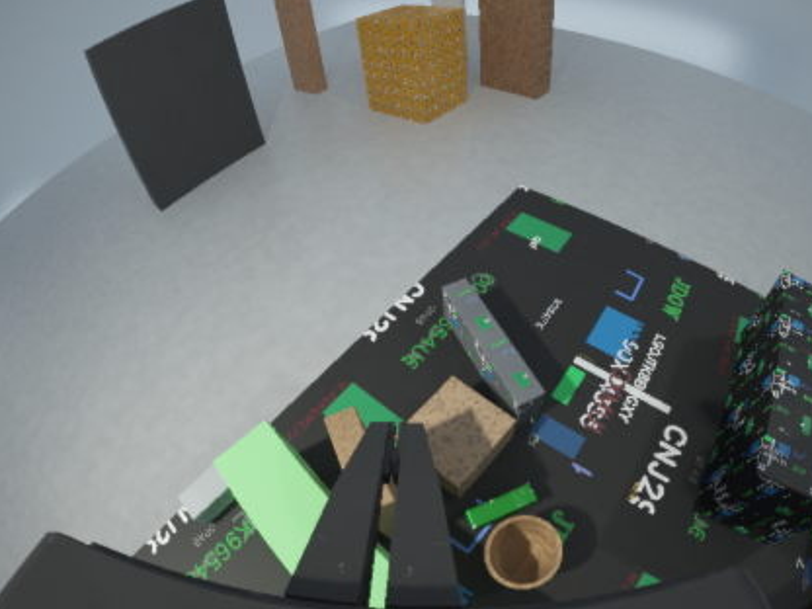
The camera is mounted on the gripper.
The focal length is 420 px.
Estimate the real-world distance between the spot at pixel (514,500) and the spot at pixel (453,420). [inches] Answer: 3.3 in
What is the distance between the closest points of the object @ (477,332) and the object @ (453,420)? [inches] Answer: 0.3 in
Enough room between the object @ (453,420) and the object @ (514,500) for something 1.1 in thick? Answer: no
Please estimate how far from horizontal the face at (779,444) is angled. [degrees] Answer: 0 degrees
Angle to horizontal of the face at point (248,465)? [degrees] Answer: 0 degrees
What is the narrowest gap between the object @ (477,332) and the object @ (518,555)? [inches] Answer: 3.6 in
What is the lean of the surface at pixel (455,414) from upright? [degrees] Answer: 90 degrees
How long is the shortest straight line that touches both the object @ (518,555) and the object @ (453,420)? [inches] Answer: 1.7 in
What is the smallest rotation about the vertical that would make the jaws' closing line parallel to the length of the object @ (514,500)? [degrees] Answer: 22 degrees
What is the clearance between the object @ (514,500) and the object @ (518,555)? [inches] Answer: 0.4 in
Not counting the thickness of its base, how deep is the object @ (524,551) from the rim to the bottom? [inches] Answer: 1.6 in
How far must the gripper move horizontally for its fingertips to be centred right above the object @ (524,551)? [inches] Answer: 2.6 in
